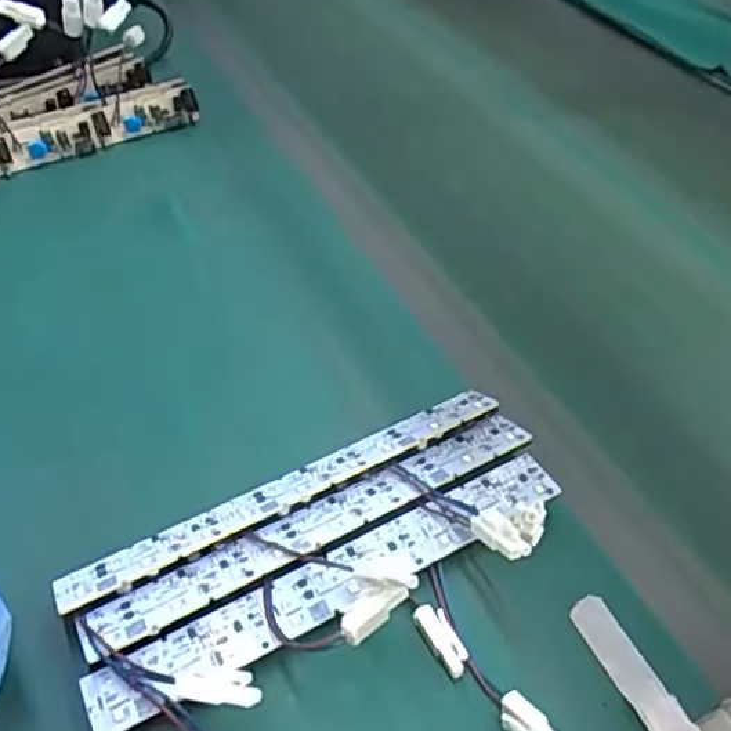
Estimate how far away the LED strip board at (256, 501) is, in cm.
31.7
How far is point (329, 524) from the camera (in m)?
0.306
